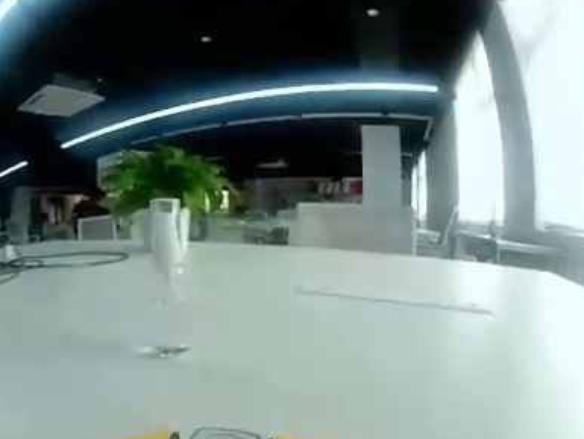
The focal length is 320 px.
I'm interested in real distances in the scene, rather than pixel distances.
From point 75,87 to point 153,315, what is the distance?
12.998ft

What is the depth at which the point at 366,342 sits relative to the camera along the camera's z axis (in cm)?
26.8

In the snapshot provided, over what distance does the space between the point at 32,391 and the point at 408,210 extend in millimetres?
1186

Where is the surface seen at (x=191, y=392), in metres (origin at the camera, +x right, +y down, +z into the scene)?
(-0.058, 0.103, 0.166)

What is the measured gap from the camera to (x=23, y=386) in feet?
0.432

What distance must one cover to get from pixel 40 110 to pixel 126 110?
48.10 inches

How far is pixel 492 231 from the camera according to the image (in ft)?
7.879

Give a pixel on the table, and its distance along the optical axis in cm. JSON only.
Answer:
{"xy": [460, 365], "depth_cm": 21.5}

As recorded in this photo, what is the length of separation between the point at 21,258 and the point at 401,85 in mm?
4113

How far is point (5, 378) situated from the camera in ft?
0.439

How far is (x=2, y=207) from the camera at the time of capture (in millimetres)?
3658

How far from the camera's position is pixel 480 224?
8.481 ft

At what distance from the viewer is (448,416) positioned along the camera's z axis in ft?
0.484

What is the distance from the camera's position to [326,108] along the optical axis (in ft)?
15.034

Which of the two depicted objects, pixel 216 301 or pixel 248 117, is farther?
pixel 248 117

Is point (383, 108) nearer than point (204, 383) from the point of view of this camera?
No

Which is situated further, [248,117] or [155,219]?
[248,117]

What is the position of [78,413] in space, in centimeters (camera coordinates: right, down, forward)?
(-11.4, 10.2, 12.2)
